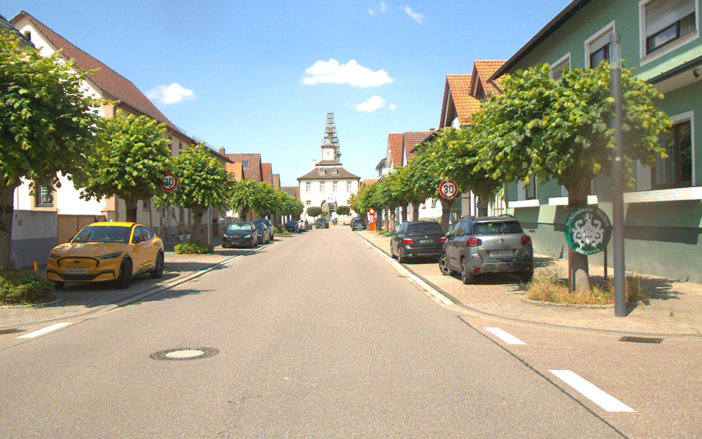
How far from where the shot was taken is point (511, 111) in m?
12.6

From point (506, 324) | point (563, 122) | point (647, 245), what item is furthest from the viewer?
point (647, 245)

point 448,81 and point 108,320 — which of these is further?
point 448,81

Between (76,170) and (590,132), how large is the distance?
10.6m

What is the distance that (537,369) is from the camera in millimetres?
6773

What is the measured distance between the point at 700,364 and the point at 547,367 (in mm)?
1702

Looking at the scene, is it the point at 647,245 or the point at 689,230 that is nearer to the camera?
the point at 689,230

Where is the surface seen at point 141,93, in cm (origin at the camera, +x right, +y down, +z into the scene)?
(-1460, -835, 4471)

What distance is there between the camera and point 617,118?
1075 centimetres

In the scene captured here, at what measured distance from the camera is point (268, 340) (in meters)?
8.22

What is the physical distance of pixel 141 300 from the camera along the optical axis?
14.1m

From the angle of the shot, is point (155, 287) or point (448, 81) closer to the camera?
point (155, 287)

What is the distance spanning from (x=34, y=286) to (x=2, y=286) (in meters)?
0.64

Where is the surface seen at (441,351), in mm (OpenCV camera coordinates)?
(1081, 1494, 7721)

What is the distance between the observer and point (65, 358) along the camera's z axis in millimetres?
7442

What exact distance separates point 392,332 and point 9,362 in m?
4.76

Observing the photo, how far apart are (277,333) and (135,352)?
1.93 metres

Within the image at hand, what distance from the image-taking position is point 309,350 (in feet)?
25.2

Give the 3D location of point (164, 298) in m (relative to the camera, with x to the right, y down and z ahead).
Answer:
(-4.18, 1.68, 14.42)

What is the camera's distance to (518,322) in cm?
1042

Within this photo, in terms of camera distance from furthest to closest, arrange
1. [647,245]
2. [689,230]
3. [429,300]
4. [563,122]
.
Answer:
1. [647,245]
2. [689,230]
3. [429,300]
4. [563,122]

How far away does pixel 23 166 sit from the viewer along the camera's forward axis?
11.9 m

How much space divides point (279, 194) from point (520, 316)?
2486 inches
